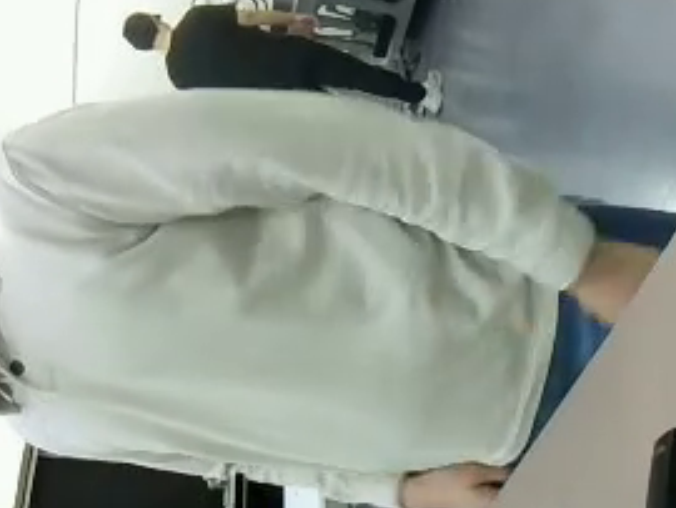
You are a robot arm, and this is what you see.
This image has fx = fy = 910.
[request] From the camera, how far is pixel (158,188)? A rough figure will do.
[reply] Approximately 83 cm
[request] So which is further, pixel (113,61) or pixel (584,274)?
[reply] Pixel (113,61)
[request] How far off is pixel (429,53) from whoever took this picture? A rough figure will do.
[reply] Approximately 490 cm
[request] Give me the range from the camera to pixel (63,88). A rough figure will do.
[reply] Approximately 510 cm
[request] What is the distance between pixel (429,53) and pixel (584,274), measured point to point? A rough figure will do.
[reply] Approximately 421 cm
[request] Tell me the distance from the viewpoint to pixel (384,411). A rough figure will do.
[reply] Approximately 92 cm
[request] How far is pixel (587,471) from me, looking through this camera? A rough figure will do.
[reply] Approximately 77 cm
